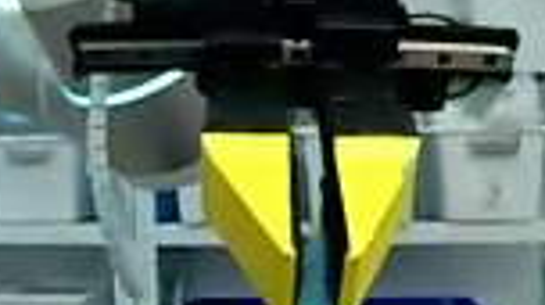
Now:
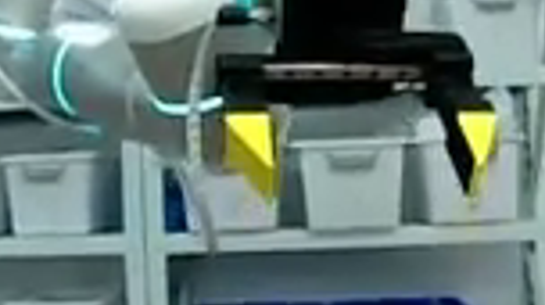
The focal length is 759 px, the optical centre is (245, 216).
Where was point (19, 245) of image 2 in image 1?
[2, 233]
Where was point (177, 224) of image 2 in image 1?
[169, 214]
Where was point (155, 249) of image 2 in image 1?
[145, 240]
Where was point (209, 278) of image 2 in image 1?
[204, 272]
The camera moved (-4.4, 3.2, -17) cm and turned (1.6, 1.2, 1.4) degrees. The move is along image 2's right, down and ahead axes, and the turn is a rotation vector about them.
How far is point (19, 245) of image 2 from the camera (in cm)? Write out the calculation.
Same point in image 1: (2, 233)
Lens distortion: too large to triangulate
Depth ≈ 207.5 cm
